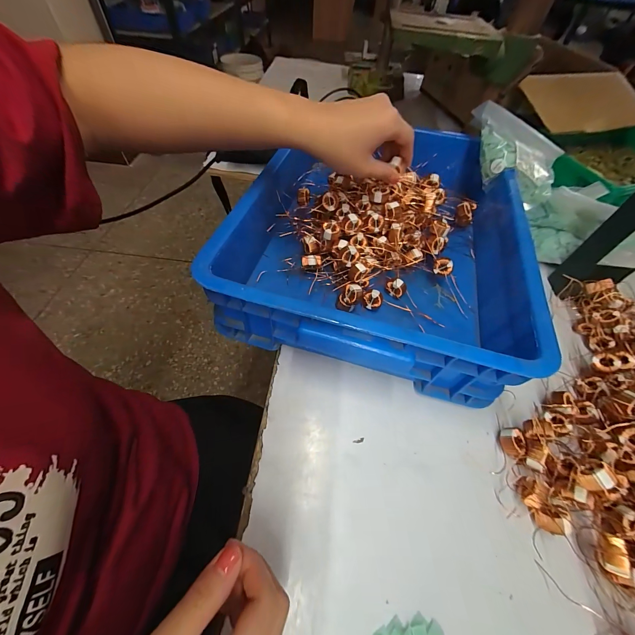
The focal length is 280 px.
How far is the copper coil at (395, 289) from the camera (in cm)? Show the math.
Endpoints: (385, 288), (406, 288)
Real span ≈ 2.7 cm
Span in the image = 406 - 385 = 21 px
Distance = focal length × real span / span in the image = 280 × 2.7 / 21 = 36.0 cm
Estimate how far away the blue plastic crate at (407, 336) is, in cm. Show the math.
Endpoints: (191, 269), (539, 269)
Real span ≈ 45.0 cm
Span in the image = 539 - 191 = 348 px
Distance = focal length × real span / span in the image = 280 × 45.0 / 348 = 36.2 cm
